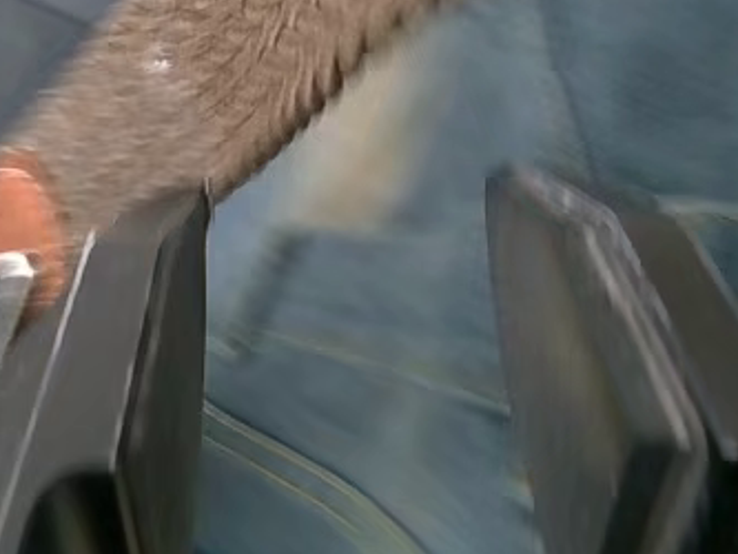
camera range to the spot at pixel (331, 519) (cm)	25.6
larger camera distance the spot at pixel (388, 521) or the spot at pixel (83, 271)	spot at pixel (388, 521)
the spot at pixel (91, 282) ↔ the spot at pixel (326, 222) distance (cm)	26.8
